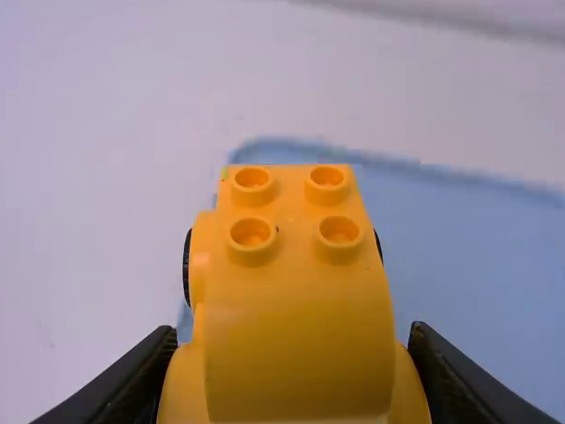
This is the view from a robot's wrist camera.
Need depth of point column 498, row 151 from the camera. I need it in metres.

around 0.295 metres

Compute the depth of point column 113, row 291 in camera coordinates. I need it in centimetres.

around 24.1 centimetres

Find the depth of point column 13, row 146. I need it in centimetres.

around 28.7 centimetres

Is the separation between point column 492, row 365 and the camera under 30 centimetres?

yes

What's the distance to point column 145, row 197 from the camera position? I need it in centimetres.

around 27.1 centimetres

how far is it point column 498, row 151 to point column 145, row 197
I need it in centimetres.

around 28.5 centimetres

